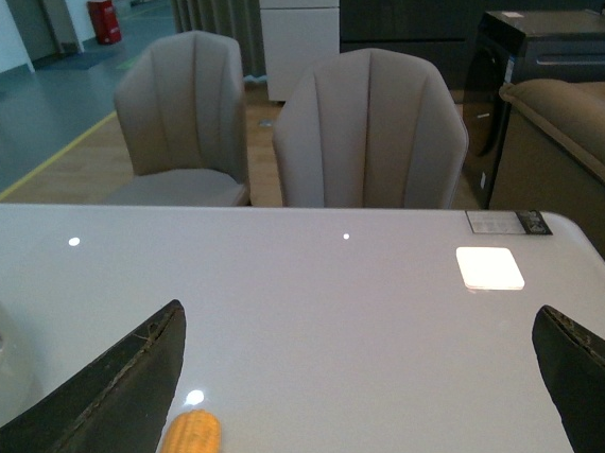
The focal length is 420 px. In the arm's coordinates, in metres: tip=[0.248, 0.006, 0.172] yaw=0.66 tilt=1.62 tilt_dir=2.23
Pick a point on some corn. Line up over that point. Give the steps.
Corn: at (188, 445)
Spot straight below the gripper: below the picture
Gap right in the picture: about -0.137 m
Gap up in the picture: about 0.162 m
Picture right, in the arm's axes = (cos(yaw), sin(yaw)) = (cos(0.66), sin(0.66)) = (0.790, 0.613)
Picture up, in the arm's axes = (-sin(yaw), cos(yaw)) = (-0.613, 0.790)
Move = gap right * picture right + gap up * picture up = -0.137 * (0.790, 0.613) + 0.162 * (-0.613, 0.790) = (-0.208, 0.044) m
Target = tip + move = (0.248, 0.006) + (-0.208, 0.044) = (0.040, 0.050) m
Length of the move = sqrt((-0.208)^2 + 0.044^2) = 0.213 m
Already lined up (within 0.02 m)? 0.213 >= 0.02, so no
